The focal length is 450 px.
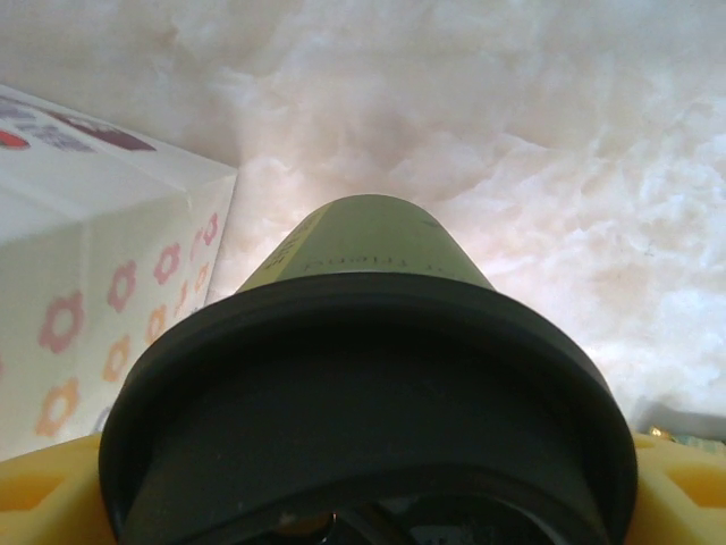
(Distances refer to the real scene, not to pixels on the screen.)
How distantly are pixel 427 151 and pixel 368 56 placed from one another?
0.157 feet

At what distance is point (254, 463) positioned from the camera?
5.4 centimetres

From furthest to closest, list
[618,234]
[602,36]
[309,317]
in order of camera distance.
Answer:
1. [618,234]
2. [602,36]
3. [309,317]

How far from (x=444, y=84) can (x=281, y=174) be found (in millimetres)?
82

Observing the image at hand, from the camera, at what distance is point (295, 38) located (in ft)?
0.617

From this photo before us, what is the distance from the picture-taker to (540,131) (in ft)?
0.651

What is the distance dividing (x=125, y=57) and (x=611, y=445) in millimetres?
223

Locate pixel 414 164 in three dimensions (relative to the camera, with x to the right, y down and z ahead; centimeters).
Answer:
(2.3, -5.2, 20.4)

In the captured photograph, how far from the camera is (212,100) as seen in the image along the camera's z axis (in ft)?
0.644

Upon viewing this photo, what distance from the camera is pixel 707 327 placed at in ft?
0.745

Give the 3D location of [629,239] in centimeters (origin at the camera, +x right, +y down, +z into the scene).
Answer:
(12.8, -1.8, 21.3)

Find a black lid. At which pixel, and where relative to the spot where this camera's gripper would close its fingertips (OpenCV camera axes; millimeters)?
[363, 397], offset (-1, -20, -36)

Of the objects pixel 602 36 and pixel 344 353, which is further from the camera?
pixel 602 36

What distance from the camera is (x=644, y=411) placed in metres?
0.243

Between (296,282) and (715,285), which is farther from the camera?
(715,285)

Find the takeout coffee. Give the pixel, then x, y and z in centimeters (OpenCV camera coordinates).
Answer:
(374, 256), at (0.2, -0.4, 8.1)

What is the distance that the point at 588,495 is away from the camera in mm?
62

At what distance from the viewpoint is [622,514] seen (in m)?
0.058
